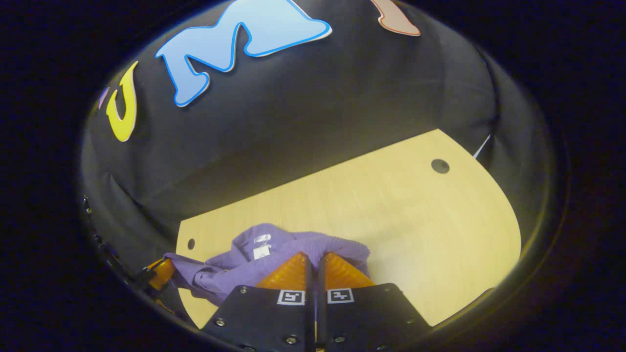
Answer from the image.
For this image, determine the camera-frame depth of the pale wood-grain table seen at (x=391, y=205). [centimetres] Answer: roughly 31.6 cm
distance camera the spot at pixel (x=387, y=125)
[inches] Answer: roughly 14.6 in
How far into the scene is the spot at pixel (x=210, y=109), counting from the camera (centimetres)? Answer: roughly 24.6 cm
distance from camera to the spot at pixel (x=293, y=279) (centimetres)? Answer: roughly 8.2 cm
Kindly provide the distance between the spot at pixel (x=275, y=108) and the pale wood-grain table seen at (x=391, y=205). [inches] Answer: roughly 13.5 in
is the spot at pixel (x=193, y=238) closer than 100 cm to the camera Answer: yes
